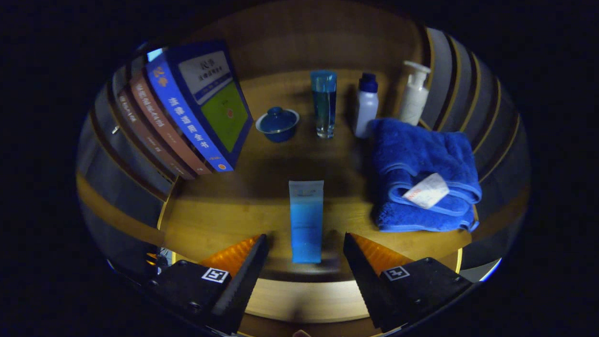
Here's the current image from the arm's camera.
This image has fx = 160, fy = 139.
Say the depth of the blue tube near column 306, row 221. [cm] Reply in plain English.
Answer: From where the picture was taken, the blue tube near column 306, row 221 is about 16.6 cm away.
How far from the camera would you say the wooden countertop near column 225, row 213 is? [cm] Reply in plain English.
Answer: Relative to the camera, the wooden countertop near column 225, row 213 sits at a depth of 20.5 cm.
How far is pixel column 287, row 179 from where the picture was taken? [cm] Reply in plain English.
Answer: Along the camera's viewing axis, pixel column 287, row 179 is 23.2 cm out.
Would you say pixel column 407, row 152 or pixel column 250, row 174 is farther from the camera? Reply in plain English.
Answer: Between pixel column 407, row 152 and pixel column 250, row 174, the greater distance from the camera belongs to pixel column 250, row 174.
Looking at this photo, is pixel column 419, row 141 or pixel column 296, row 89 farther from where the picture was taken? Reply in plain English.
Answer: Of pixel column 419, row 141 and pixel column 296, row 89, the one farther from the camera is pixel column 296, row 89.
What's farther from the viewpoint: pixel column 181, row 130 or pixel column 274, row 66? Reply in plain English.
Answer: As for pixel column 181, row 130 and pixel column 274, row 66, the farther away is pixel column 274, row 66.
